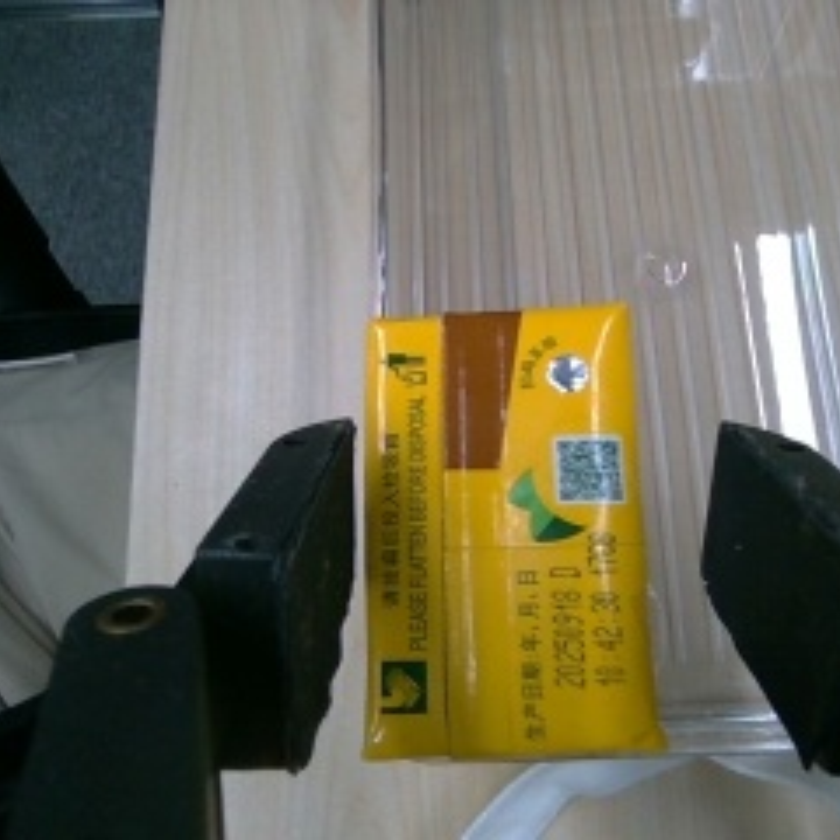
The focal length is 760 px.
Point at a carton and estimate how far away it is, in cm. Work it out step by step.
Pixel: (512, 526)
Edges: (516, 313), (516, 757)
Size in pixels = 757 - 313 = 444 px
Real size ≈ 6.1 cm
Depth = focal length · real size / size in pixels = 760 · 6.1 / 444 = 10.4 cm
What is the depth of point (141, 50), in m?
1.00
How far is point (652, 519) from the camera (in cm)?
21.5
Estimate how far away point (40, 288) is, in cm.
47.6
